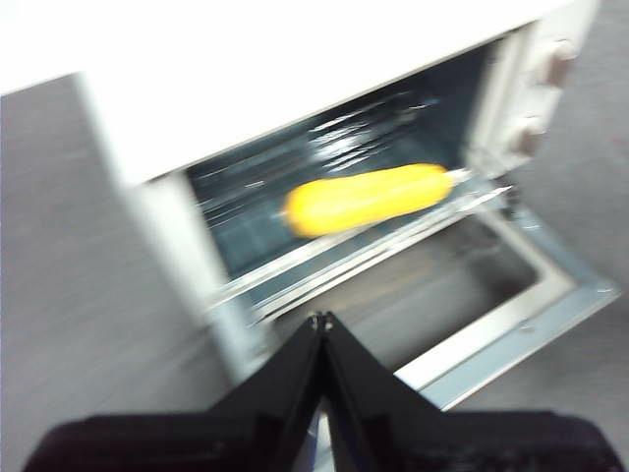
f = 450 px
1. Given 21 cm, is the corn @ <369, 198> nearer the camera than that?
no
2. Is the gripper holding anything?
The dark gripper at the bottom doesn't appear to be holding anything.
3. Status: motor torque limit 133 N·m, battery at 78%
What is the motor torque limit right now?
133 N·m
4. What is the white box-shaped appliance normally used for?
It looks like a small oven, which is normally used for heating or cooking food.
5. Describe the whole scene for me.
A white, oven-like box stands on a grey surface with its front door folded down. A yellow, corn-shaped item lies on the rack inside. Dark gripper fingers reach in from the bottom edge of the photo.
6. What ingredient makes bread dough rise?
Yeast
